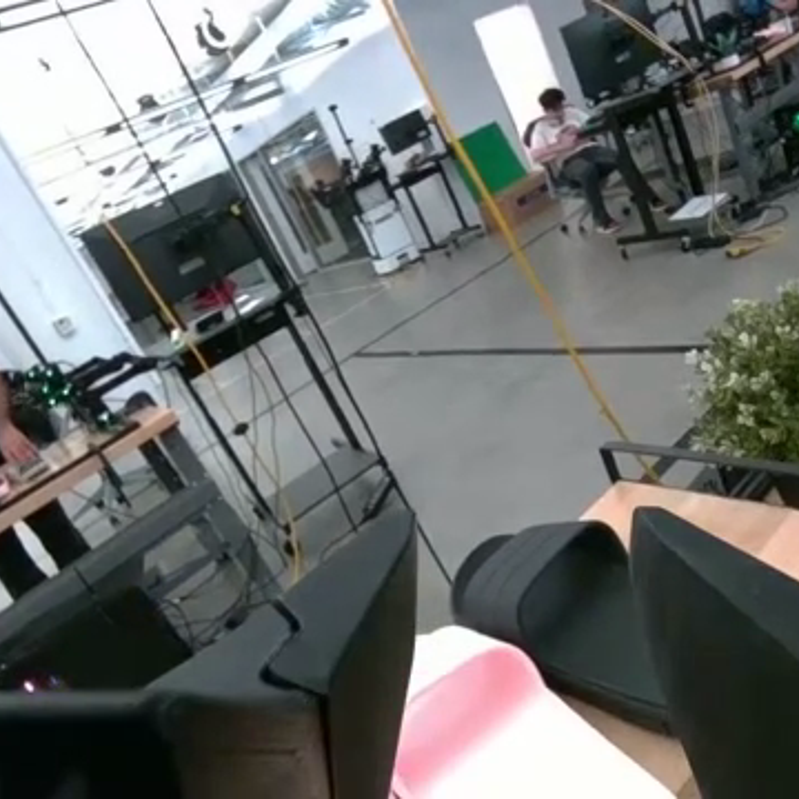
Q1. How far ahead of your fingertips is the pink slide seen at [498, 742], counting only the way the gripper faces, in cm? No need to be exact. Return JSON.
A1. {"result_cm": 19}

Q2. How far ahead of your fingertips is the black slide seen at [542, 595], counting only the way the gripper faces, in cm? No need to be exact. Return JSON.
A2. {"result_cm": 26}

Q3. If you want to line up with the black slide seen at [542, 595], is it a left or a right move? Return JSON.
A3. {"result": "right"}

